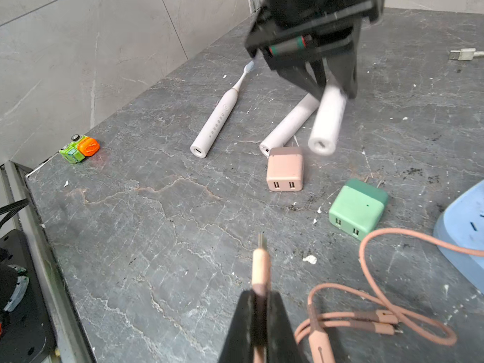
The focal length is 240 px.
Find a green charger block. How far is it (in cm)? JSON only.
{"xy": [359, 204], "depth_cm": 22.3}
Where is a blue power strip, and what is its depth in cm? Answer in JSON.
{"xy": [471, 225], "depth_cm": 18.9}
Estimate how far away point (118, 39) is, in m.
0.52
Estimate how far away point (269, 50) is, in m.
0.19
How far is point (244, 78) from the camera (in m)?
0.43
